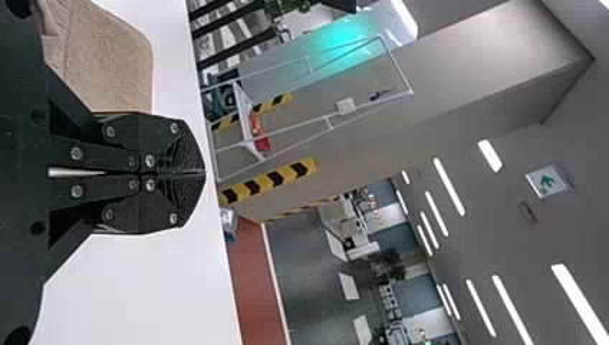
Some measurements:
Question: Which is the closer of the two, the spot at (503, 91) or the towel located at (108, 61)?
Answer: the towel located at (108, 61)

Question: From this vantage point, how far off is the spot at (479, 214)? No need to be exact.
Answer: 517 centimeters

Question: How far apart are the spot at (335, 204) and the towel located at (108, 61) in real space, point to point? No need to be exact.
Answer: 702 centimeters

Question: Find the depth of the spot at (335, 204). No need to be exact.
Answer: 726 centimeters

